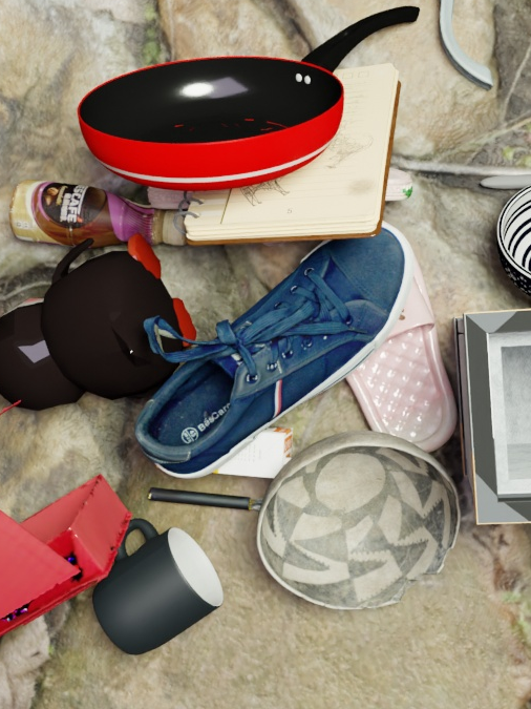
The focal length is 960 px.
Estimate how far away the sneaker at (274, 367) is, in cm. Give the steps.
Edges: (139, 414), (406, 298)
Actual span across the line of sight ≈ 24.4 cm
Span in pixels = sqrt((406 - 139)^2 + (414 - 298)^2) = 291 px
Depth = focal length * actual span / span in pixels = 960 * 24.4 / 291 = 80.5 cm
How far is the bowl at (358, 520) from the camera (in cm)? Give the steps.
Edges: (258, 520), (459, 520)
Actual span across the line of sight ≈ 17.9 cm
Span in pixels = 459 - 258 = 201 px
Depth = focal length * actual span / span in pixels = 960 * 17.9 / 201 = 85.5 cm
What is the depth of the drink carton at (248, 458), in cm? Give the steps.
Edges: (231, 476), (289, 428)
Actual span across the line of sight ≈ 7.0 cm
Span in pixels = sqrt((289 - 231)^2 + (476 - 428)^2) = 75 px
Depth = focal length * actual span / span in pixels = 960 * 7.0 / 75 = 89.6 cm
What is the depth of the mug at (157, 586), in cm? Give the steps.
Edges: (96, 618), (200, 546)
Actual span across the line of sight ≈ 11.8 cm
Span in pixels = sqrt((200 - 96)^2 + (618 - 546)^2) = 126 px
Depth = focal length * actual span / span in pixels = 960 * 11.8 / 126 = 89.9 cm
